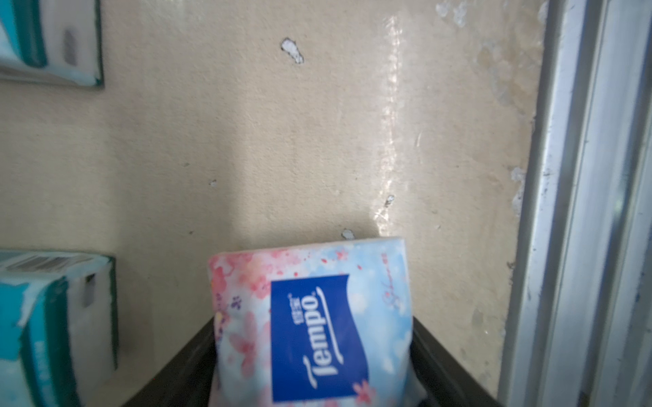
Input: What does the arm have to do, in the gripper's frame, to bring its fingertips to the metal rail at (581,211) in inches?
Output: right 5.0, up 1.3, forward 1.3
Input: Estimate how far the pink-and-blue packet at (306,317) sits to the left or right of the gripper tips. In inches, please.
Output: left 0.1
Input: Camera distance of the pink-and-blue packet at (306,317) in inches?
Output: 2.7
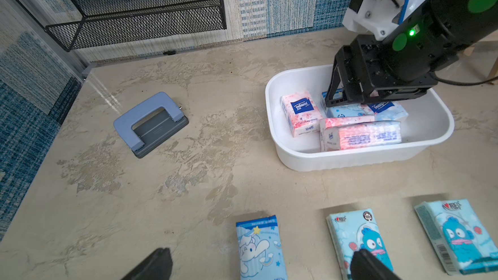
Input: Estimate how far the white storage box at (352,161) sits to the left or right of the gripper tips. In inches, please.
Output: right 4.9
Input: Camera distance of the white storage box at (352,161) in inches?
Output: 10.2
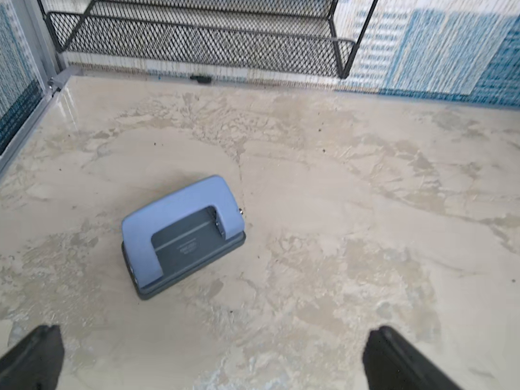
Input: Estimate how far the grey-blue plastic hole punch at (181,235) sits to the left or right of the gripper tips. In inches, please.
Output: left 1.2
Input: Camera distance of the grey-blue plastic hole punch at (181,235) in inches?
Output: 11.1
